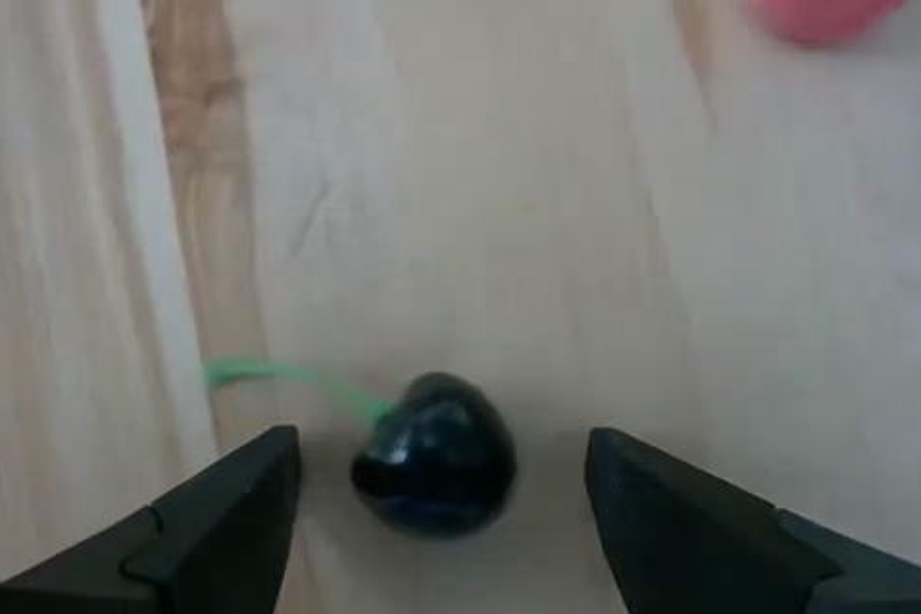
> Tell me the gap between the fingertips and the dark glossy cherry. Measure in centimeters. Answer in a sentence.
Measured at the fingertips, my distance to the dark glossy cherry is 1.2 cm.
